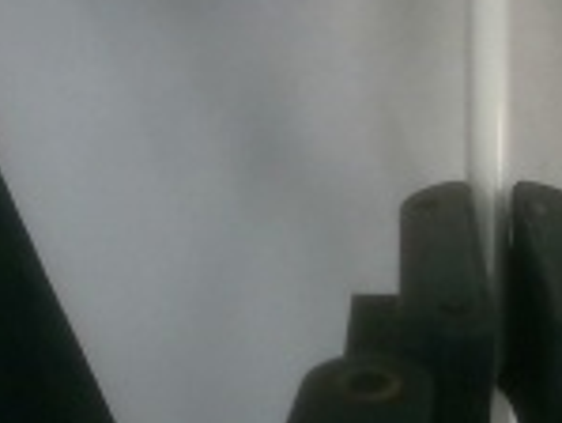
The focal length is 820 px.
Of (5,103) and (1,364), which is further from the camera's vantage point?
(1,364)

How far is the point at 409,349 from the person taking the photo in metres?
0.071

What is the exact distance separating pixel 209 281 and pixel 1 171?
4.3 centimetres

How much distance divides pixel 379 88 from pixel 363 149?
0.011m

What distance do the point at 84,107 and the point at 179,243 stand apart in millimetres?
30

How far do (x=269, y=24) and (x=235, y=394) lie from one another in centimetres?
6.8

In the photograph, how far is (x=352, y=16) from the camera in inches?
5.74

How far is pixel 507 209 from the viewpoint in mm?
91

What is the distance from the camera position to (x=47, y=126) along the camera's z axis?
0.158 metres

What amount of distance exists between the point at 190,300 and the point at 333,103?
0.146 ft

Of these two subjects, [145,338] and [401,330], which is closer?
[401,330]

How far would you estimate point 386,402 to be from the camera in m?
0.064

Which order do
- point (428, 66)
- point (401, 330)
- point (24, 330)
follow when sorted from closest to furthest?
point (401, 330)
point (428, 66)
point (24, 330)

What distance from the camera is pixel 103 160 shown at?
0.157 meters

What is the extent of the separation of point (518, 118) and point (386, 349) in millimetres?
81

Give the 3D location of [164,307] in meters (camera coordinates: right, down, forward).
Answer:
(-0.021, 0.018, 0.157)

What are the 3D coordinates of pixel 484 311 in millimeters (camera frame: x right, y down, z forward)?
(18, 9, 71)

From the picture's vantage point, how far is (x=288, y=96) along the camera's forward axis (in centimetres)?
14.9

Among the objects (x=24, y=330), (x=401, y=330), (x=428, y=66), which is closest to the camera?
(x=401, y=330)

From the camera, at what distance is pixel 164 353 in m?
0.158

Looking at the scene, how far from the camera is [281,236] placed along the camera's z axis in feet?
0.497

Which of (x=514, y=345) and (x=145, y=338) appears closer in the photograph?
(x=514, y=345)

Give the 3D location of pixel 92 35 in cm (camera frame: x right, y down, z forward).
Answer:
(-3.3, -3.2, 15.5)
